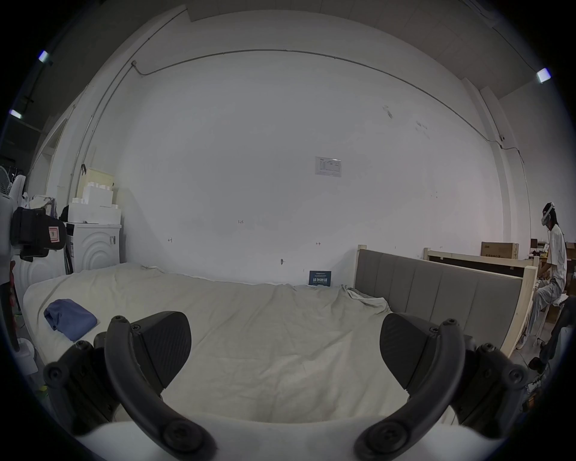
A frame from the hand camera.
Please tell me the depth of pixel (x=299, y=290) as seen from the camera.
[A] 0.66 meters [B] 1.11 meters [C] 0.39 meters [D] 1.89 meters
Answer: B
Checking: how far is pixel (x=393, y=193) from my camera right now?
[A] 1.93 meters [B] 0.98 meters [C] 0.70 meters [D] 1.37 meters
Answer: D
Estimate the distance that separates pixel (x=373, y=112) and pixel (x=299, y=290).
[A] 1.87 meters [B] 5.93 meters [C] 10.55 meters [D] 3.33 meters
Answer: A
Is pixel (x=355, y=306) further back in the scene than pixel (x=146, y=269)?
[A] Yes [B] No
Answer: B
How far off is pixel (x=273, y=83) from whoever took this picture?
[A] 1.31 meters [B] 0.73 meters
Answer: A
